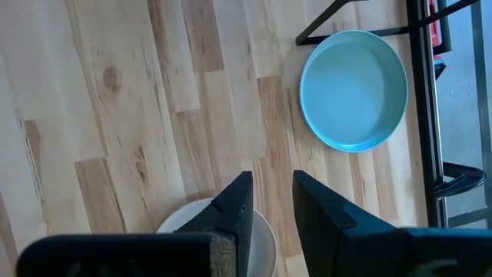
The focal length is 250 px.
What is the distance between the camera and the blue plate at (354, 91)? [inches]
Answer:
15.9 in
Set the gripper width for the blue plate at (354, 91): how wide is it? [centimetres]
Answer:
17.8 cm
